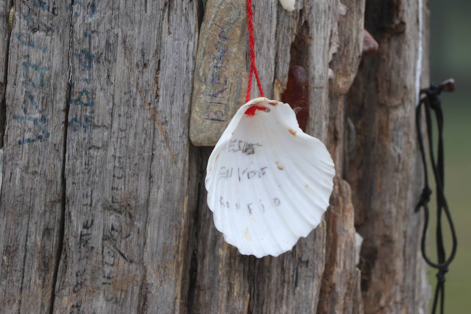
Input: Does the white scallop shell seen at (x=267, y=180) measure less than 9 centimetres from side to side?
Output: Yep.
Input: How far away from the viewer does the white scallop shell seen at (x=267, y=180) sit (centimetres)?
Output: 30.0 centimetres.
